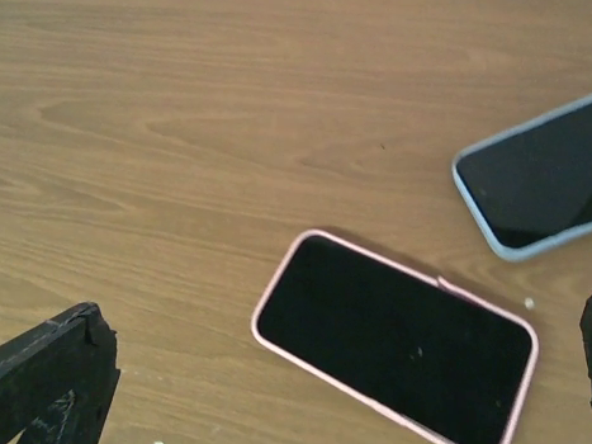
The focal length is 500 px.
I want to add a text label beside the phone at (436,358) on its side away from the gripper. Should it go to the left or right of the phone?

right

In a horizontally flipped, selfie-style version of this photo, is the phone on the left or right?

left

